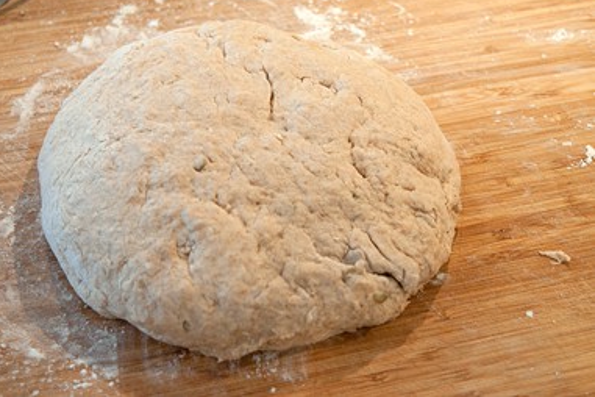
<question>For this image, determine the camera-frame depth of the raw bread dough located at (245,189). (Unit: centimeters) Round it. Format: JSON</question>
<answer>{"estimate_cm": 60}</answer>
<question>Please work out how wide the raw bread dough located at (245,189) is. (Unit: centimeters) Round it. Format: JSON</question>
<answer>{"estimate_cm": 24}</answer>
